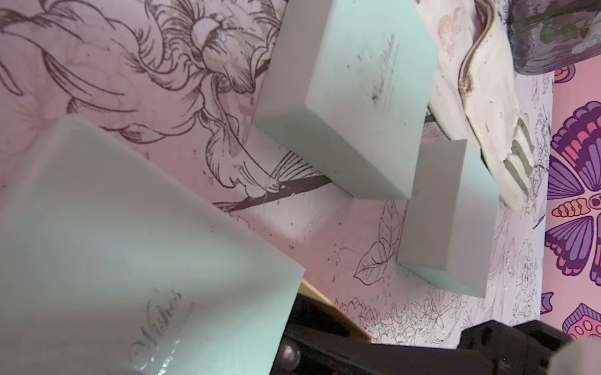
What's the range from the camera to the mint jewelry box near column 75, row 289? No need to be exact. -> About 0.08 m.
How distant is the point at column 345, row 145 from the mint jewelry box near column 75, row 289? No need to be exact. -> About 0.12 m.
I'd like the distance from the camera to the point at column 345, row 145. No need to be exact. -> About 0.16 m.
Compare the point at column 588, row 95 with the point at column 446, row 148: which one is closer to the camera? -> The point at column 446, row 148.
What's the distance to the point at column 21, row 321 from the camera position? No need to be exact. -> About 0.07 m.
